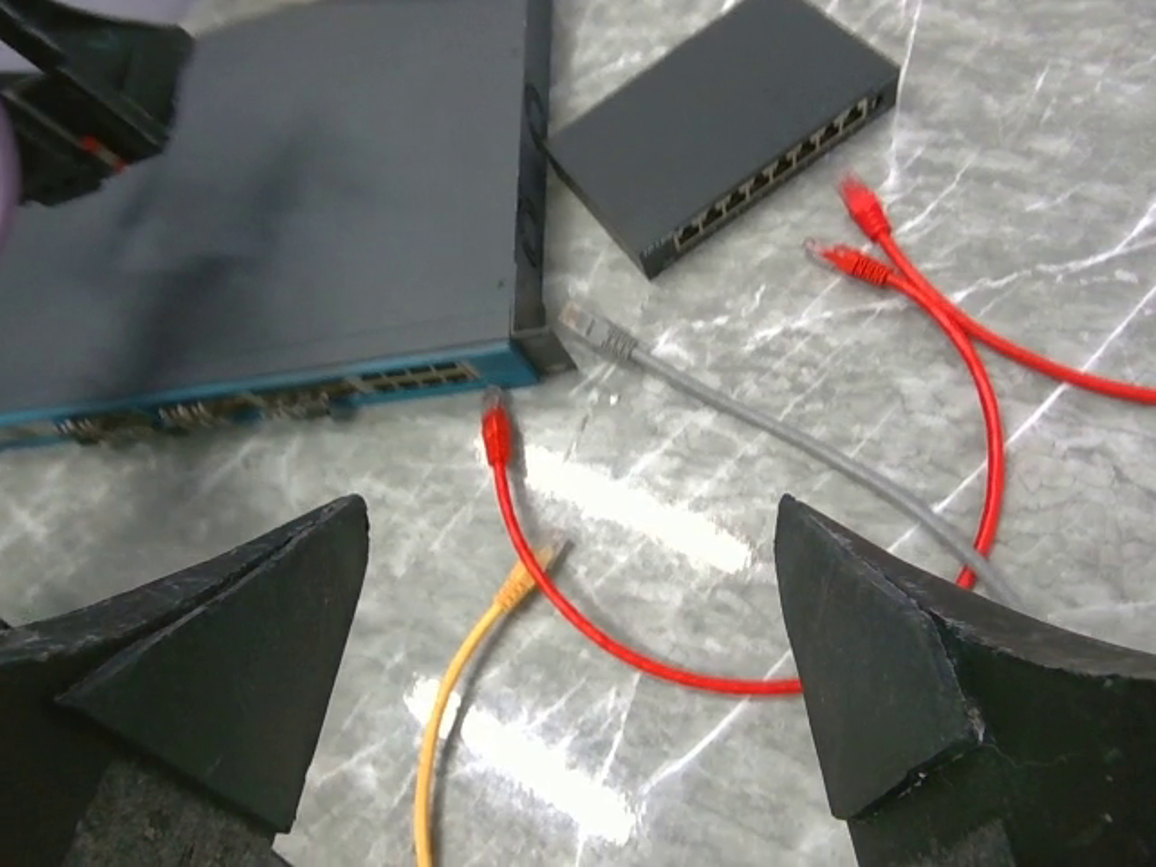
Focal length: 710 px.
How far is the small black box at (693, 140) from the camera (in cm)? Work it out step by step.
Actual size ≈ 16.0 cm
Opposite edges: (592, 213), (847, 31)
Size in the image = sqrt((847 - 592)^2 + (213 - 31)^2) = 313 px
Distance = focal length * actual size / size in the image = 710 * 16.0 / 313 = 36.3 cm
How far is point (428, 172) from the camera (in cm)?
38.3
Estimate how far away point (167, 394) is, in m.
0.382
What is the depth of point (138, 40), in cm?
34.4
